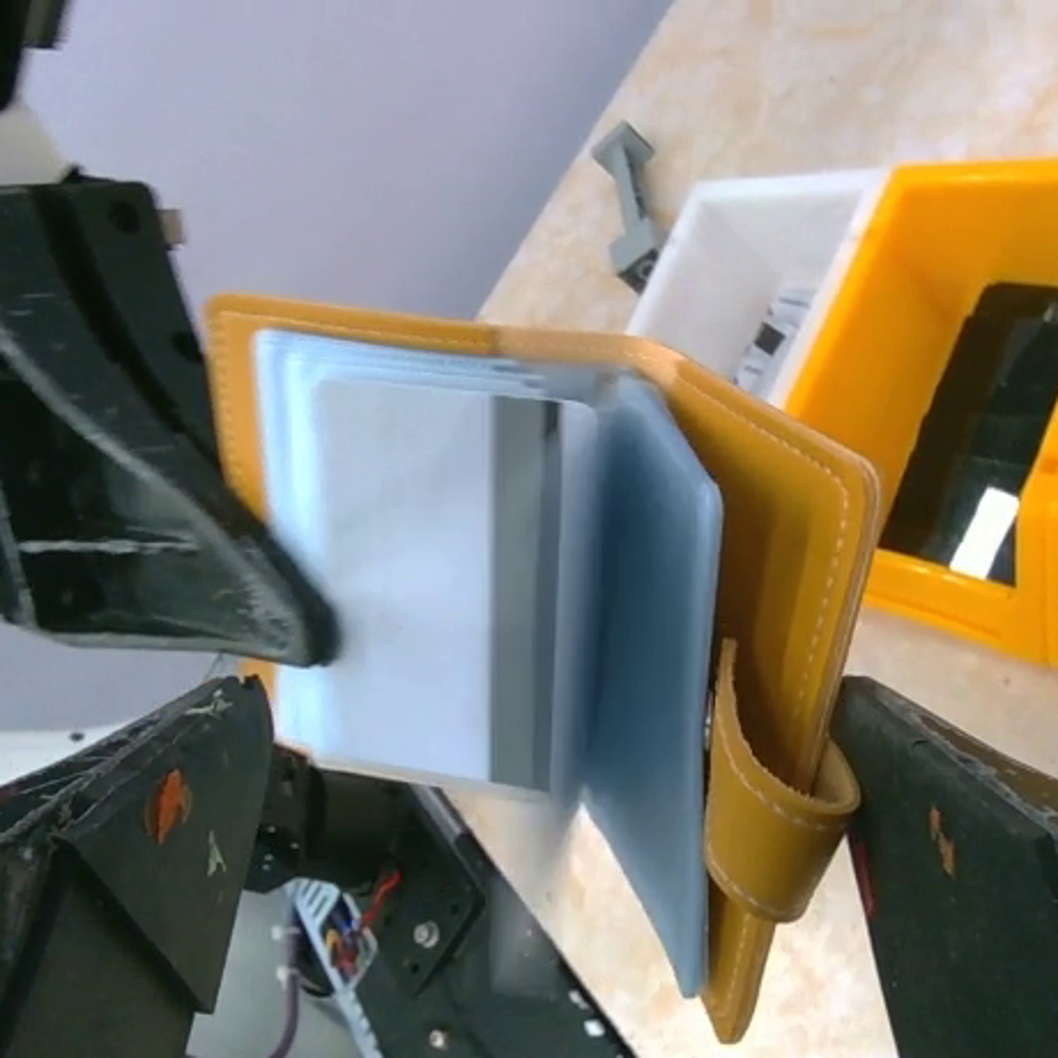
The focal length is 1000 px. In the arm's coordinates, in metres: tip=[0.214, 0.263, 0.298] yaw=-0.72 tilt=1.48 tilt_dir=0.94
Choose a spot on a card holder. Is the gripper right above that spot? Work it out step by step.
Card holder: at (794, 484)
Spot straight below the gripper: (647, 746)
Offset right in the image ~ 0.044 m
Offset up in the image ~ 0.018 m
Image right, in the arm's axes = (cos(yaw), sin(yaw)) = (cos(-0.72), sin(-0.72)) = (0.752, -0.659)
Image up, in the arm's axes = (-sin(yaw), cos(yaw)) = (0.659, 0.752)
Move = offset right * image right + offset up * image up = 0.044 * (0.752, -0.659) + 0.018 * (0.659, 0.752) = (0.045, -0.015) m
Goal = tip + move = (0.214, 0.263) + (0.045, -0.015) = (0.259, 0.248) m
Length of the move = sqrt(0.045**2 + (-0.015)**2) = 0.047 m
Lined up (within 0.02 m)? 0.047 >= 0.02, so no
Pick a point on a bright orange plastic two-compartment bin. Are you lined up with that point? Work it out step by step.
Bright orange plastic two-compartment bin: at (1052, 224)
Spot straight below the gripper: (647, 746)
Offset right in the image ~ 0.069 m
Offset up in the image ~ 0.264 m
Image right, in the arm's axes = (cos(yaw), sin(yaw)) = (cos(-0.72), sin(-0.72)) = (0.752, -0.659)
Image up, in the arm's axes = (-sin(yaw), cos(yaw)) = (0.659, 0.752)
Move = offset right * image right + offset up * image up = 0.069 * (0.752, -0.659) + 0.264 * (0.659, 0.752) = (0.226, 0.153) m
Goal = tip + move = (0.214, 0.263) + (0.226, 0.153) = (0.440, 0.416) m
Length of the move = sqrt(0.226**2 + 0.153**2) = 0.273 m
Lined up (within 0.02 m)? 0.273 >= 0.02, so no
